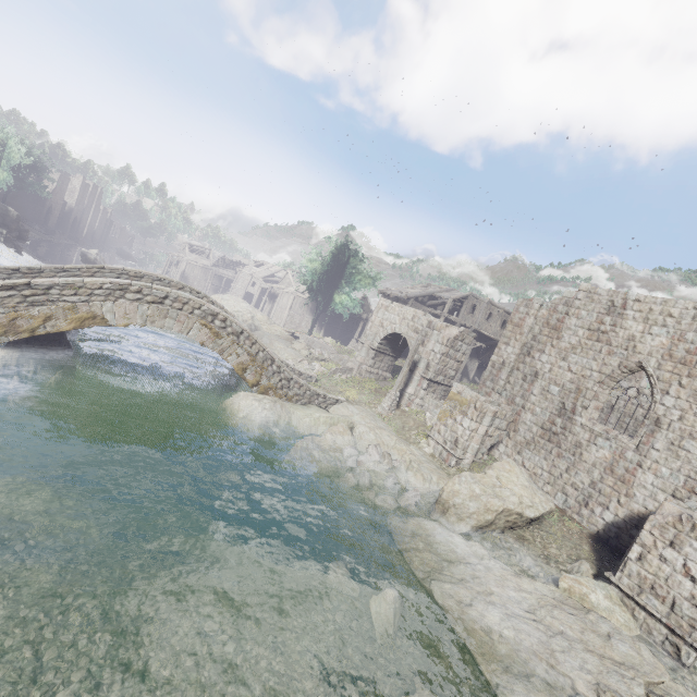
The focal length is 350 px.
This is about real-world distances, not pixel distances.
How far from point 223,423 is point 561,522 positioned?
48.6 feet

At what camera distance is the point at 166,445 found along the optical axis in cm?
1265

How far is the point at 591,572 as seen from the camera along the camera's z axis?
37.9 ft

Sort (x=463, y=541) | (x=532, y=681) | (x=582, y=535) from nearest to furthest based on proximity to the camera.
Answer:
(x=532, y=681), (x=463, y=541), (x=582, y=535)

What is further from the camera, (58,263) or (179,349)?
(58,263)

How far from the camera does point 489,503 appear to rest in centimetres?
1220

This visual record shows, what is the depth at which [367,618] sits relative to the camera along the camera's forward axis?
27.5ft

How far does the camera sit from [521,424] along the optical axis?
17.3 m

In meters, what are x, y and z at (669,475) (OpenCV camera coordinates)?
(11.51, 4.55, 12.51)

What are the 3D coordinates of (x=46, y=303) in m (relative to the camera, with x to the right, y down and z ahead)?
(-10.60, -1.58, 12.22)

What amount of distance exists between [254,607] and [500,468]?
9951 mm

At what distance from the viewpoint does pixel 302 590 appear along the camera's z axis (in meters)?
8.62

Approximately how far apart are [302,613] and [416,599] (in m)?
3.23

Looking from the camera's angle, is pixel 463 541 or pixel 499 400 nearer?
pixel 463 541

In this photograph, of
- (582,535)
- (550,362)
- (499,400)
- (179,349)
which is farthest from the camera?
(179,349)

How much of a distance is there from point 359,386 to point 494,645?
17.0 metres

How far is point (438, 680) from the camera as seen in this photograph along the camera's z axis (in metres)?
7.45

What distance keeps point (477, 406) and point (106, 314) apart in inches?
634

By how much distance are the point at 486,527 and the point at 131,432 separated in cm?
1326

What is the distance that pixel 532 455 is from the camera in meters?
16.4

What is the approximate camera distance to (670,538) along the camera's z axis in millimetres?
9961

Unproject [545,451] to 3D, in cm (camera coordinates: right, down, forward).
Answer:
(905, 474, 1605)
